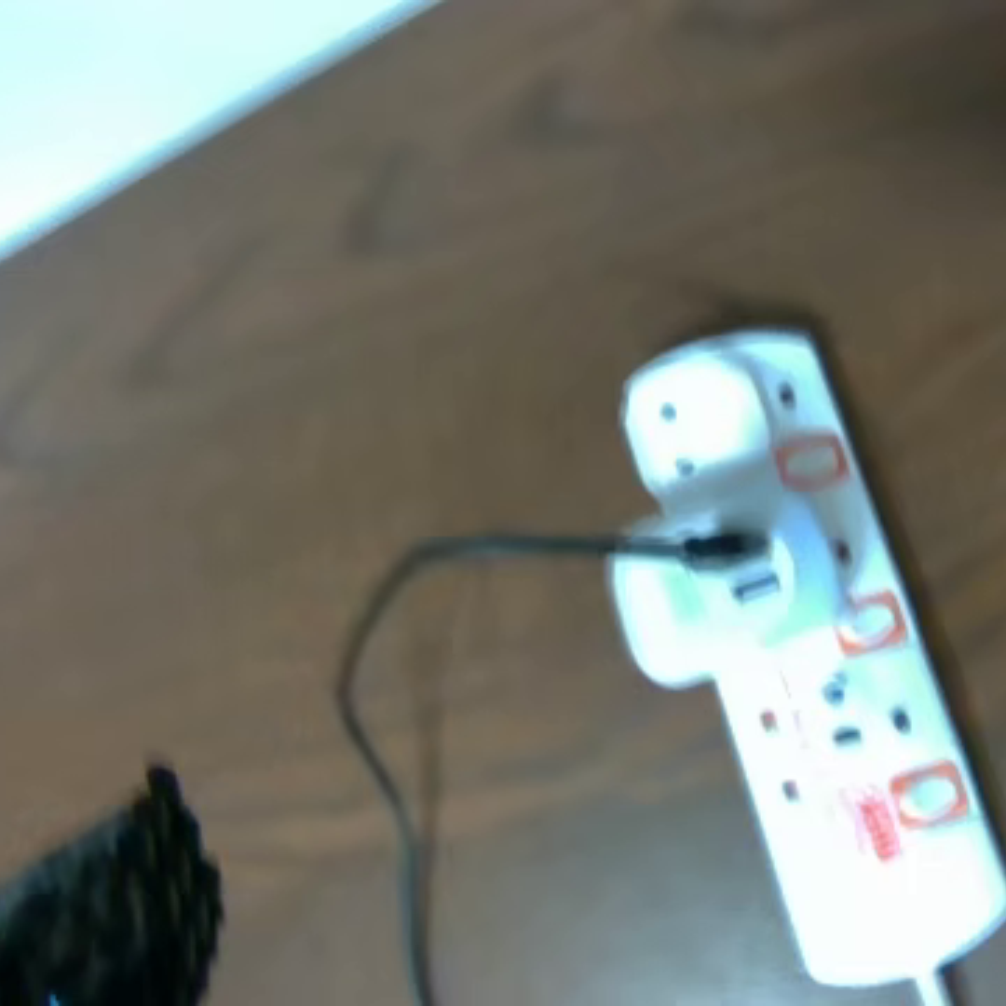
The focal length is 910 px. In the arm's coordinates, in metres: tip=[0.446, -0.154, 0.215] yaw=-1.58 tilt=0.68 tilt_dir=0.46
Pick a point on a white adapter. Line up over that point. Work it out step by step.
White adapter: at (789, 627)
Where the gripper would land: (846, 715)
Offset right in the image ≈ -0.012 m
Offset up in the image ≈ 0.026 m
Image right, in the arm's axes = (cos(yaw), sin(yaw)) = (cos(-1.58), sin(-1.58)) = (-0.009, -1.000)
Image up, in the arm's axes = (-sin(yaw), cos(yaw)) = (1.000, -0.009)
Move = offset right · image right + offset up · image up = -0.012 · (-0.009, -1.000) + 0.026 · (1.000, -0.009) = (0.026, 0.012) m
New position = tip + move = (0.446, -0.154) + (0.026, 0.012) = (0.472, -0.142) m
Length of the move = √(0.026² + 0.012²) = 0.029 m
Lined up before moving (within 0.02 m)? 0.029 ≥ 0.02, so no
